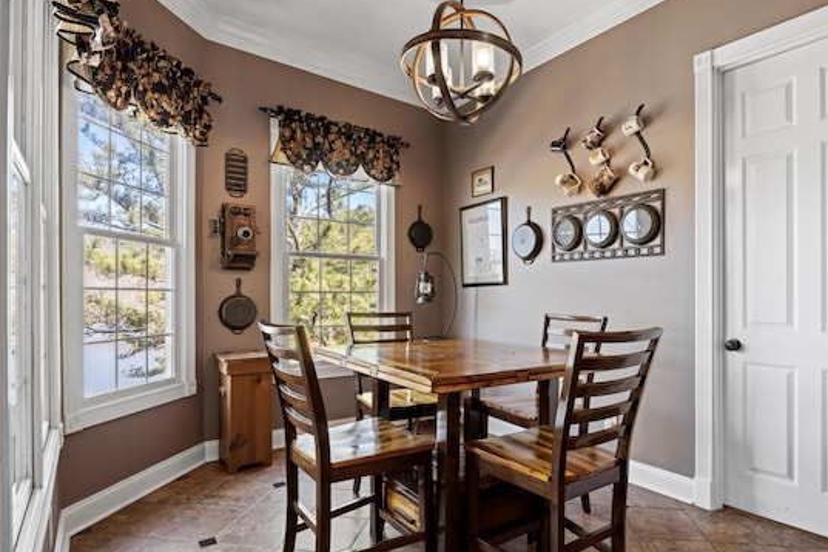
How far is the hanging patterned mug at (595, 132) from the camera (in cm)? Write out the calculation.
Edge pixels: (604, 116), (582, 144)
Physical span ~ 23.0 cm
Span in the image = sqrt((604 - 582)**2 + (144 - 116)**2) = 36 px
Focal length ~ 460 px
Distance from the camera = focal length * physical span / span in the image = 460 * 23.0 / 36 = 293.9 cm
